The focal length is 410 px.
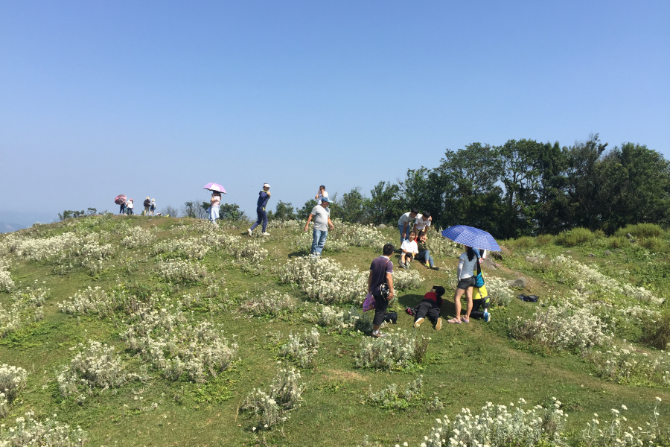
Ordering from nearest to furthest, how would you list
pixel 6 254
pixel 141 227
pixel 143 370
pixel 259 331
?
pixel 143 370 < pixel 259 331 < pixel 6 254 < pixel 141 227

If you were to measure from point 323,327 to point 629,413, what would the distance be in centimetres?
581

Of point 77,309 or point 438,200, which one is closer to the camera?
point 77,309

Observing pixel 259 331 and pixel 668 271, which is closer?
pixel 259 331

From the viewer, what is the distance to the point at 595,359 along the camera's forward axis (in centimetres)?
852

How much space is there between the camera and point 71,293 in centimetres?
1158

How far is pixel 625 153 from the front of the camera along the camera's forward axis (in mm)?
43000

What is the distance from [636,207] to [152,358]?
36315 mm

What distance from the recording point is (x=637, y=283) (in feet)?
55.9

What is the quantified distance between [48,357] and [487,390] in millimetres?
8592

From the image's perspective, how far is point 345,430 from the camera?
19.2 ft

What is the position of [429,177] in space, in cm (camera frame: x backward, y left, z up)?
(-4631, -1072, 521)

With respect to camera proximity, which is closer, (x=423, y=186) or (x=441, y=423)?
(x=441, y=423)

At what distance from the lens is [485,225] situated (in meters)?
39.9

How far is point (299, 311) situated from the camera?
10242 mm

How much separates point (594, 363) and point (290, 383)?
6.41 metres

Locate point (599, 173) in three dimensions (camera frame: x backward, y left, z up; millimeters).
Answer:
(-34531, -22457, 4264)

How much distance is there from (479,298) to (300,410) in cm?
577

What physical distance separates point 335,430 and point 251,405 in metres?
1.42

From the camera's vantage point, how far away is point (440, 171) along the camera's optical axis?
46.7m

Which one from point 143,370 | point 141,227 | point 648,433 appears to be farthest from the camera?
point 141,227

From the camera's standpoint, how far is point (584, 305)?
11805 millimetres

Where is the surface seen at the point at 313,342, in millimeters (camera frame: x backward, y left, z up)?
(-8484, 458, -2476)
